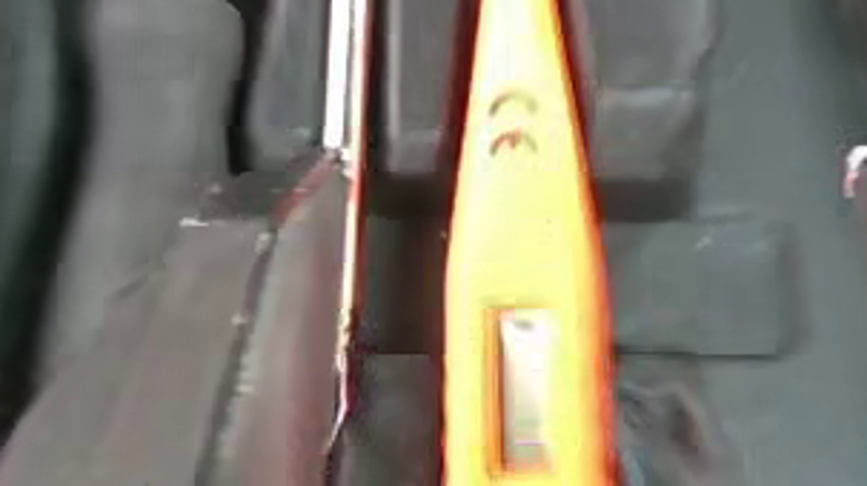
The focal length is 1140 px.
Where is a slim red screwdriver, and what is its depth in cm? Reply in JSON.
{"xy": [516, 384], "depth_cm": 12.2}
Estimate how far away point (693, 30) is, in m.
0.142
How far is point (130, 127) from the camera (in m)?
0.125
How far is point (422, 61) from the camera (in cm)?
13.8
